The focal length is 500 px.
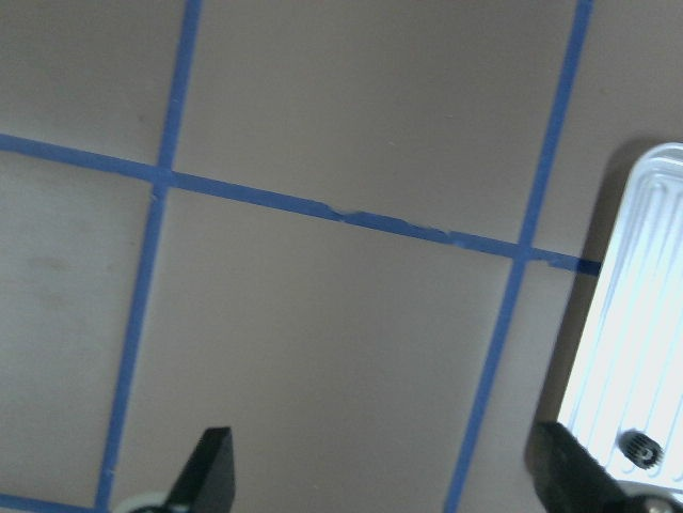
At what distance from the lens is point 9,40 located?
0.297m

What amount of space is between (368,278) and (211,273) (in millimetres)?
103

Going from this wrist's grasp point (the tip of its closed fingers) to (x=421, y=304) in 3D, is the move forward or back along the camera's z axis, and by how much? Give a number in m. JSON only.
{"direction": "forward", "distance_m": 0.175}

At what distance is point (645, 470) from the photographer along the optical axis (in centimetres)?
36.2

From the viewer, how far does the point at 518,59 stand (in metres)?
0.315

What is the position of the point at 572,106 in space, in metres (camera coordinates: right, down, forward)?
(0.148, -0.097, 0.321)

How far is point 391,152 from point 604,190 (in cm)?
14.5

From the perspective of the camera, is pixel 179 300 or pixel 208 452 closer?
pixel 208 452

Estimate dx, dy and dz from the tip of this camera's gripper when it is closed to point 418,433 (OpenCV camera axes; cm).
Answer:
(4.1, 6.7, 18.9)

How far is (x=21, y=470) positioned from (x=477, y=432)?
31.7cm

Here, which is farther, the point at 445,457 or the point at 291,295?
the point at 445,457

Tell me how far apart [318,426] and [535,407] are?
15.4 cm

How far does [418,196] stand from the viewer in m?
0.324

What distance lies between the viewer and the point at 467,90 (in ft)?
1.037

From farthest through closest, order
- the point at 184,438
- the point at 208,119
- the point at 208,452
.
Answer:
the point at 184,438, the point at 208,119, the point at 208,452

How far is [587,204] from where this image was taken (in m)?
0.331

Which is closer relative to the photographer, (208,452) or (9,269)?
(208,452)

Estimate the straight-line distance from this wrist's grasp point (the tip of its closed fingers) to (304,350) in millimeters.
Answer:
180

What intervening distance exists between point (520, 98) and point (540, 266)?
0.365 ft

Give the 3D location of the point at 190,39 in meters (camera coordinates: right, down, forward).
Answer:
(-0.093, -0.132, 0.302)

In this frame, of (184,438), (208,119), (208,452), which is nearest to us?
(208,452)

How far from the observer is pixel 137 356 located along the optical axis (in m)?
0.330

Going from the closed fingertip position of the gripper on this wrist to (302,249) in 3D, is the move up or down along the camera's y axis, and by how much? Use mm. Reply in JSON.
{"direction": "up", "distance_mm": 62}

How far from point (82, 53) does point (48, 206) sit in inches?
3.80

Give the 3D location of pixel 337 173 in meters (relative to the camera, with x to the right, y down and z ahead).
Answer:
(-0.004, -0.053, 0.319)

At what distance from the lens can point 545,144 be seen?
324 mm

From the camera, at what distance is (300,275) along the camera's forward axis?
32.8 cm
